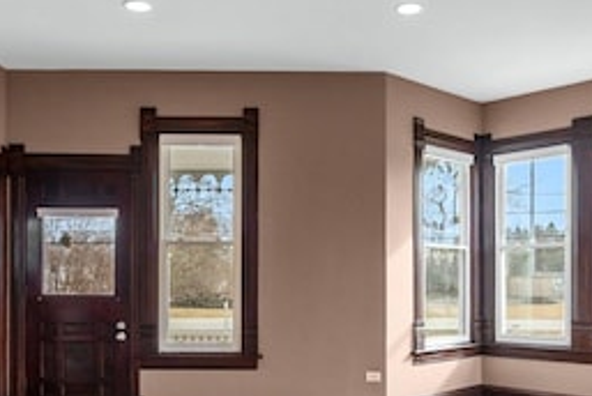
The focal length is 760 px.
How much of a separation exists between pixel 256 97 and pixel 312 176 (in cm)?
83

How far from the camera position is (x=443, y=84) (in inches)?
283

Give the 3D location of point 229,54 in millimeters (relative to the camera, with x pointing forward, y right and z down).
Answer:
(6352, -529, -1132)

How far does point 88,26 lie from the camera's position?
573cm

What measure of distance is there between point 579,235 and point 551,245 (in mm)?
315

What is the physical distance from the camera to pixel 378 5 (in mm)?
5270

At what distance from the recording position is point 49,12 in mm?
5463

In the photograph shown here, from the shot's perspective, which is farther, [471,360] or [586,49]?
[471,360]

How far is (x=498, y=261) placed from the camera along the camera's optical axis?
754 cm

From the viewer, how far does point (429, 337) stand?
7.05 meters

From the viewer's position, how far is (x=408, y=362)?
21.8 ft

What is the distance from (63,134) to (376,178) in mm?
2741

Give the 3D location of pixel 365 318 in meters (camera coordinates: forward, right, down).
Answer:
(6.46, 0.60, 1.05)

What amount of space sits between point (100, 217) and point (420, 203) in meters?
2.86

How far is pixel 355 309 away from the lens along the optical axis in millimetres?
6479

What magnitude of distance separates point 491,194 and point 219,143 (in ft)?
9.26

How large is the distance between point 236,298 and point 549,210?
3.15m

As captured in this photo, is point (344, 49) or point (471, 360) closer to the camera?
point (344, 49)

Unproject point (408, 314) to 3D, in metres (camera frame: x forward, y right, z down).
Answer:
(6.70, 1.01, 1.05)

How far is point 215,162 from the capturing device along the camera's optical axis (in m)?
6.79
